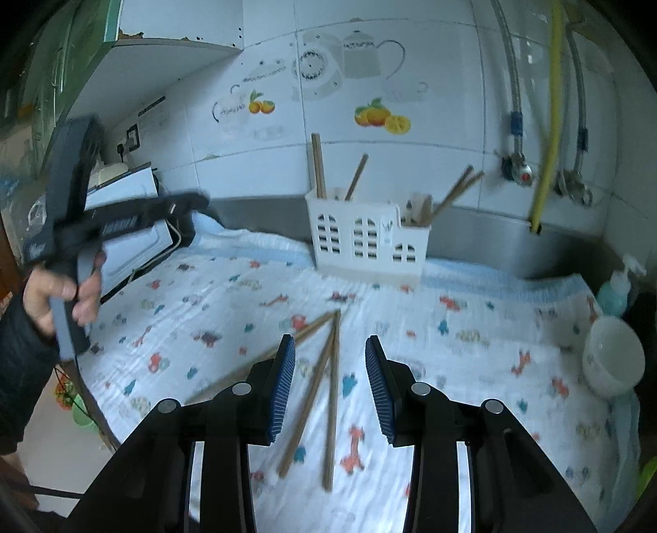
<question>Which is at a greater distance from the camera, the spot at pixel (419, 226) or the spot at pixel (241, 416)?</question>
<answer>My answer is the spot at pixel (419, 226).</answer>
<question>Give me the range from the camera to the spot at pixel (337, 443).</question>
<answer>About 0.210 m.</answer>
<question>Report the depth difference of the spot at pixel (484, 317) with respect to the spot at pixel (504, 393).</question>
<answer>About 0.105 m further away.</answer>
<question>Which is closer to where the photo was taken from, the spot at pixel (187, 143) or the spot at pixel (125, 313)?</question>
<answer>The spot at pixel (125, 313) is in front.</answer>
